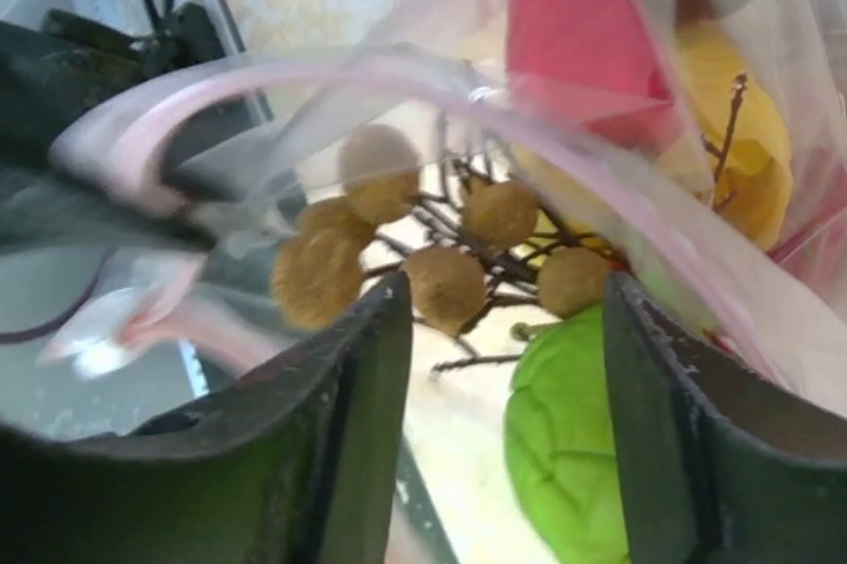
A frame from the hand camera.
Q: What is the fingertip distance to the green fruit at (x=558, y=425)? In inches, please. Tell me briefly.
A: Straight-line range from the fingertips to the green fruit at (x=558, y=425): 1.6 inches.
